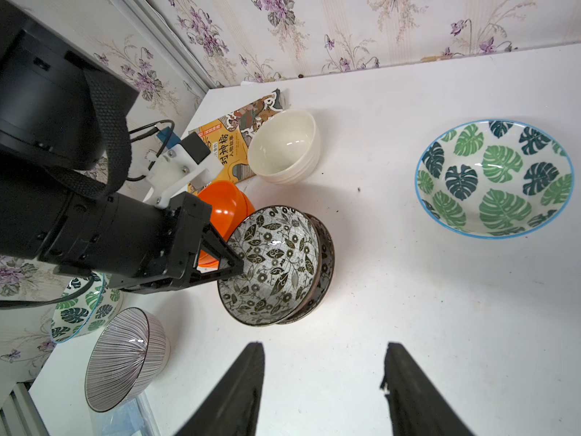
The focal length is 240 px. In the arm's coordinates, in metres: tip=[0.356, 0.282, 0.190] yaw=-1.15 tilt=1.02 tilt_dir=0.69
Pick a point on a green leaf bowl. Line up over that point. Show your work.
Green leaf bowl: pixel (495, 177)
Spot straight below the gripper: (392, 358)
Gap right in the picture ≈ 0.133 m
Gap up in the picture ≈ 0.163 m
Picture right, in the arm's axes = (cos(yaw), sin(yaw)) = (cos(-1.15), sin(-1.15)) = (0.408, -0.913)
Picture up, in the arm's axes = (-sin(yaw), cos(yaw)) = (0.913, 0.408)
Move = gap right × picture right + gap up × picture up = 0.133 × (0.408, -0.913) + 0.163 × (0.913, 0.408) = (0.203, -0.055) m
Target = tip + move = (0.356, 0.282) + (0.203, -0.055) = (0.559, 0.227) m
Distance to move = √(0.203² + (-0.055)²) = 0.210 m
Already lined up (within 0.02 m)? 0.210 ≥ 0.02, so no
